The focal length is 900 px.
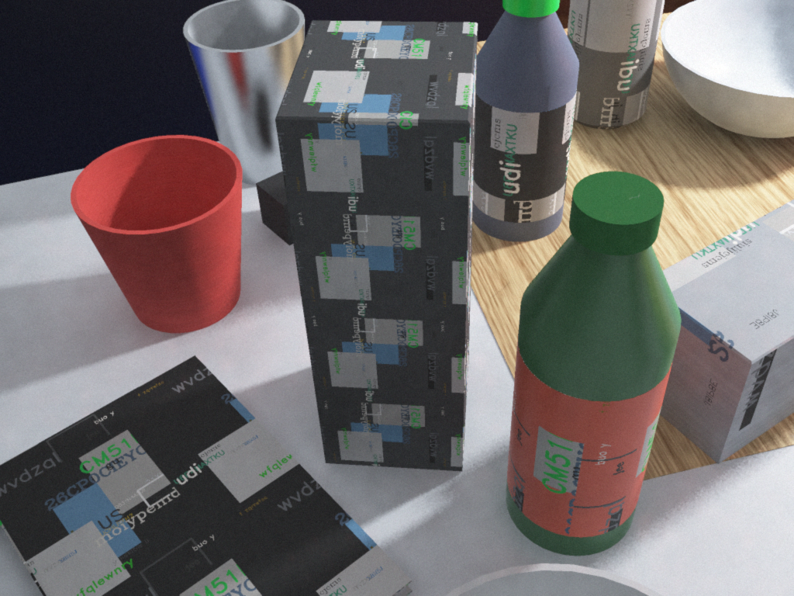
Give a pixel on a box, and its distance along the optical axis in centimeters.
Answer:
(384,233), 33.7 centimeters

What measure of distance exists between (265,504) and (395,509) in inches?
2.36

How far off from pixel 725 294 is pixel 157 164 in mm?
314

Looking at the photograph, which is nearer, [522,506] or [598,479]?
[598,479]

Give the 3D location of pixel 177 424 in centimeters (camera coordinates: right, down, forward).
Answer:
(-10.9, 6.3, 44.8)

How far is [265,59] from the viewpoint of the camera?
1.777 ft

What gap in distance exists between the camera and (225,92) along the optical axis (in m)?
0.558

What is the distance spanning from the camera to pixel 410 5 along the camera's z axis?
39.39 inches

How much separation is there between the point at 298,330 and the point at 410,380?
133mm

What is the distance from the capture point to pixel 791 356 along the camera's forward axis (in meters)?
0.403

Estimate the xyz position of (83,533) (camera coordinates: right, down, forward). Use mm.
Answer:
(-141, 106, 403)

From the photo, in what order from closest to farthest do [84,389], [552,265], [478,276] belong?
[552,265], [84,389], [478,276]

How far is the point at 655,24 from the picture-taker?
59.7cm

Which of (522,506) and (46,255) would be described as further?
(46,255)

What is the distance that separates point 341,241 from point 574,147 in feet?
1.099

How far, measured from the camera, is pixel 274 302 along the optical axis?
525mm

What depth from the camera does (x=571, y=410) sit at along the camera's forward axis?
333 millimetres

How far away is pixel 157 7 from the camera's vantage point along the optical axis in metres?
0.914
